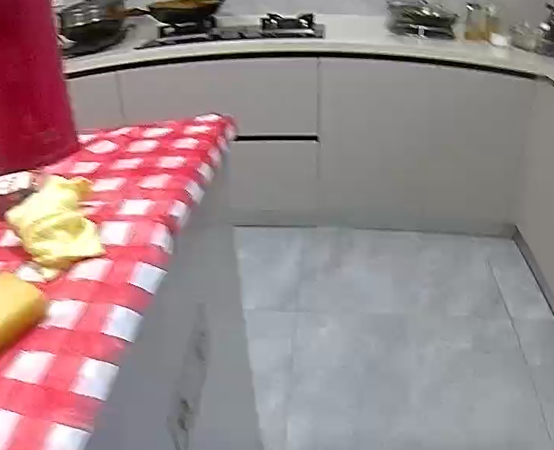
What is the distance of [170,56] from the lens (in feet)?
5.658

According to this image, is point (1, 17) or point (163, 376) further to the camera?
point (1, 17)

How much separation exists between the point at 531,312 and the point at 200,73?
5.018 feet

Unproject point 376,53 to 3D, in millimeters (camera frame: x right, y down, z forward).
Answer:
(349, -647, 1658)

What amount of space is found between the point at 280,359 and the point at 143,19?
1.779 meters

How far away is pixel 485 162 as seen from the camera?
1.813 m

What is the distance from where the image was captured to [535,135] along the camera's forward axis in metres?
1.689

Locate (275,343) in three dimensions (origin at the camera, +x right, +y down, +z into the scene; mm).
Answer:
(-6, 380, 1496)

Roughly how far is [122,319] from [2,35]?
42.1 cm

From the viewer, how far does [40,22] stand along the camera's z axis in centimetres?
52.4

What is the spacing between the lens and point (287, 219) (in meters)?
2.062

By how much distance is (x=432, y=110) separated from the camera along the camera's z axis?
1.729 meters

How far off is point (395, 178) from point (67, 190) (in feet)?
5.342

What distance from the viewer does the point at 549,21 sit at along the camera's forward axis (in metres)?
1.758

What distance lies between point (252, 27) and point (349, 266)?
3.541ft

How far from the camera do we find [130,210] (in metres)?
0.479

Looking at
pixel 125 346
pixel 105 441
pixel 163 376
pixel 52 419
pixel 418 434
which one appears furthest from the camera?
pixel 418 434

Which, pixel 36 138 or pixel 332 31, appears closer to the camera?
pixel 36 138

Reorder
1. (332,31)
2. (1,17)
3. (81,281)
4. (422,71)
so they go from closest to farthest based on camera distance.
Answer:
(81,281)
(1,17)
(422,71)
(332,31)

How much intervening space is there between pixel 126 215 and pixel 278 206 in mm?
1573

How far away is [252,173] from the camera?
1965 millimetres

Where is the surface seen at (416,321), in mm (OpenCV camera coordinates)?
(479, 321, 1556)

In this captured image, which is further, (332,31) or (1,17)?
(332,31)
